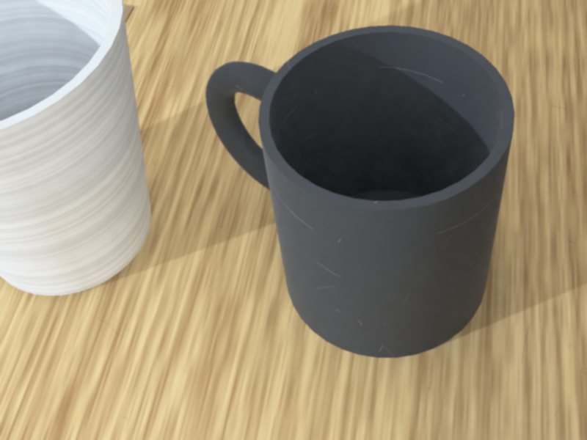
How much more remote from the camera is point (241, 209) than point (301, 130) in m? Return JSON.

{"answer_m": 0.049}

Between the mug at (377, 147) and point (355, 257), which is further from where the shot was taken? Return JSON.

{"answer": "mug at (377, 147)"}

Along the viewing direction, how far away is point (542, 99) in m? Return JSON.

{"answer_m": 0.337}

